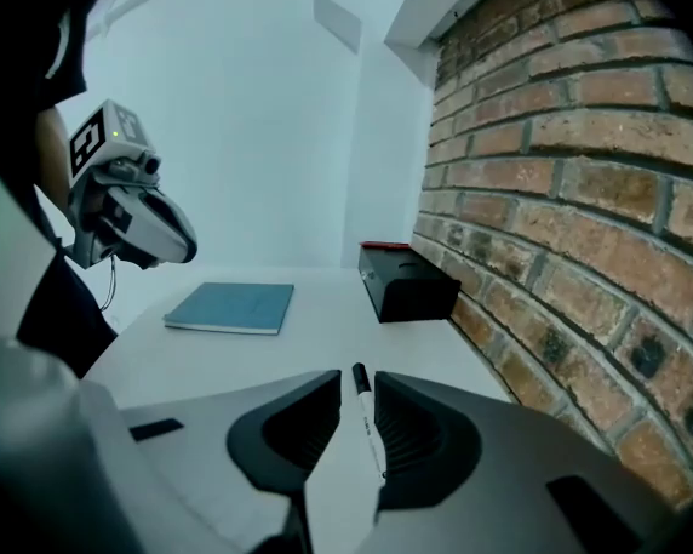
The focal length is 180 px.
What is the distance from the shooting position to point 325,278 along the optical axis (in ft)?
1.48

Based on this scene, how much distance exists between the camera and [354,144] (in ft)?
1.34

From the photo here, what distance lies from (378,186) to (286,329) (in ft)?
1.33

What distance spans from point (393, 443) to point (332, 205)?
483 mm

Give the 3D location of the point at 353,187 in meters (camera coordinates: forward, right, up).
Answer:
(0.450, 0.016, 0.235)

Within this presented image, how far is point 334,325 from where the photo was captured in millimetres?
290

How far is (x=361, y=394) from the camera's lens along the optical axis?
0.17 metres

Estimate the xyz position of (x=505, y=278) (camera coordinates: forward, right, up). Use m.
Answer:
(0.198, 0.217, 0.000)

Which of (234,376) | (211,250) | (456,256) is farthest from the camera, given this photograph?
(211,250)

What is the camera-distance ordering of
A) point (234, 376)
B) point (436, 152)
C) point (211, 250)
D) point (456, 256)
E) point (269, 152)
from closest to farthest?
point (234, 376), point (456, 256), point (436, 152), point (269, 152), point (211, 250)

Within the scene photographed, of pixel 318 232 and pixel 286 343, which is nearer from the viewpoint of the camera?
pixel 286 343

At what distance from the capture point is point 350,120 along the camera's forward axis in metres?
0.39

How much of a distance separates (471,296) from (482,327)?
56 mm

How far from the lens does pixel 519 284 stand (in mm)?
177

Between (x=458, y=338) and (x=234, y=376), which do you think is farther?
(x=458, y=338)

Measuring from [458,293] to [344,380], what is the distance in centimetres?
24.7

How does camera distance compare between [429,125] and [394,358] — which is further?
[429,125]

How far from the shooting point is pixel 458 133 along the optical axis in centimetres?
27.9

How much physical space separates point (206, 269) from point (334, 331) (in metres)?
0.45

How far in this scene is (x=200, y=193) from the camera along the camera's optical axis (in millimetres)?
417

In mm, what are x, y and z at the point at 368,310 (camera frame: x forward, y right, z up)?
(331, 41, -63)

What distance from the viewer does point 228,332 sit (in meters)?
0.25

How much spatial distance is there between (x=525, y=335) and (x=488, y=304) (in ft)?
0.24
